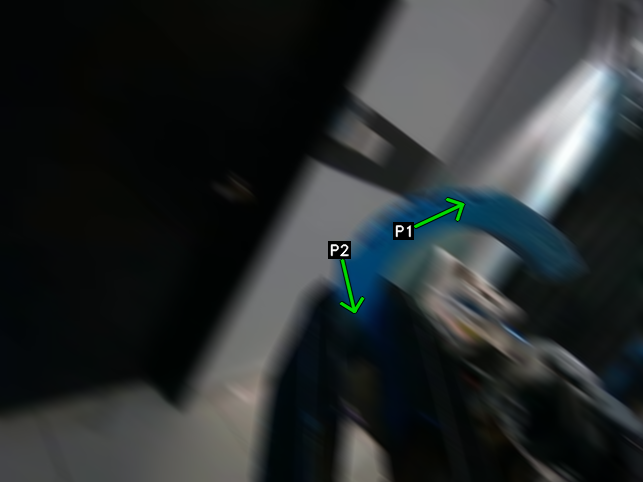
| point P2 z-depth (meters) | 0.097 |
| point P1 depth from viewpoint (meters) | 0.100 |
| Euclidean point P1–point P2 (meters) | 0.037 |
